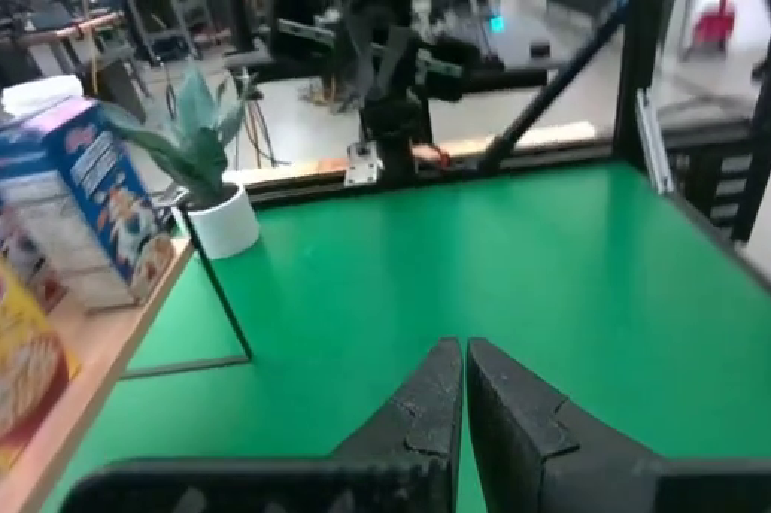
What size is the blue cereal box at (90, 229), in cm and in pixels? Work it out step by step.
Actual size ~ 12.4 cm
Edge pixels: (34, 114), (127, 303)
Size in the image = sqrt((127 - 34)**2 + (303 - 114)**2) = 211 px
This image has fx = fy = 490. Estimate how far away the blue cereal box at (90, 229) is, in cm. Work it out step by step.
Depth = focal length * actual size / size in the image = 490 * 12.4 / 211 = 28.8 cm
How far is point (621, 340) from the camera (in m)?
0.45
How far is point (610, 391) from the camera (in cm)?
40.4
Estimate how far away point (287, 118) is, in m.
3.98
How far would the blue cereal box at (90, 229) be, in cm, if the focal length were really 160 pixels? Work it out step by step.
Depth = focal length * actual size / size in the image = 160 * 12.4 / 211 = 9.4 cm
